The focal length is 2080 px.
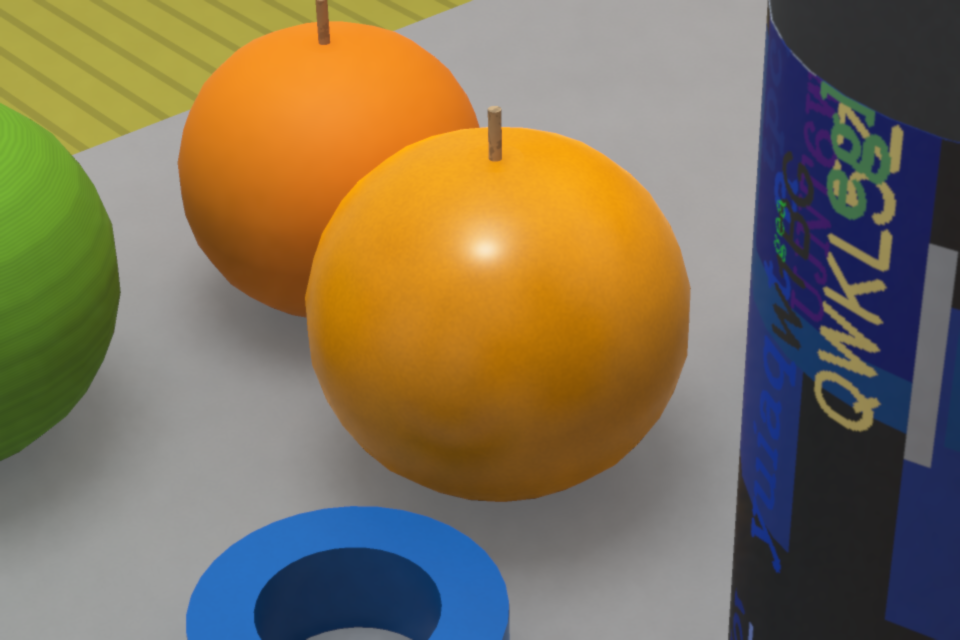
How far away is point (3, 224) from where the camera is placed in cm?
38.1

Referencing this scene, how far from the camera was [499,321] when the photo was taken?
1.196 ft

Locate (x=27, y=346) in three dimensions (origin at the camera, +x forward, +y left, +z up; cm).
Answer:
(38.4, 8.3, -0.5)

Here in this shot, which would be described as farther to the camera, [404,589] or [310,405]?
[310,405]

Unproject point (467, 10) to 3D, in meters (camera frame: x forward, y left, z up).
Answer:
(0.590, 0.004, 0.088)

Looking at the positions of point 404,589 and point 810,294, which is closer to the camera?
point 810,294

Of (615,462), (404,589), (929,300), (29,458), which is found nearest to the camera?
(929,300)

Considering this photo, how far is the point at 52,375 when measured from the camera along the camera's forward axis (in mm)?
392

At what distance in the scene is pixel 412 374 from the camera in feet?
1.214

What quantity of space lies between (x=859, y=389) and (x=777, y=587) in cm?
4.0

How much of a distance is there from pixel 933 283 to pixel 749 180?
0.282 meters

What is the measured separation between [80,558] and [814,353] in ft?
0.632

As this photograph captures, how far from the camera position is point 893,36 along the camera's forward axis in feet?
0.714

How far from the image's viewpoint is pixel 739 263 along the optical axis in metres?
0.477

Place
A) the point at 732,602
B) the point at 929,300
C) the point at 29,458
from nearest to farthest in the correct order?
the point at 929,300, the point at 732,602, the point at 29,458

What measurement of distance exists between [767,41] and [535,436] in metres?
0.138

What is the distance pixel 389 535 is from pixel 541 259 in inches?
2.20

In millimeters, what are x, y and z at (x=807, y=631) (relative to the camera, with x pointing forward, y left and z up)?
(269, -42, -40)

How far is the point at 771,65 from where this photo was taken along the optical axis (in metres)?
0.244

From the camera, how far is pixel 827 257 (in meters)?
0.239

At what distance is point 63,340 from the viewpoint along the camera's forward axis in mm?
391

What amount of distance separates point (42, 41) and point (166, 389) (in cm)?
168.0
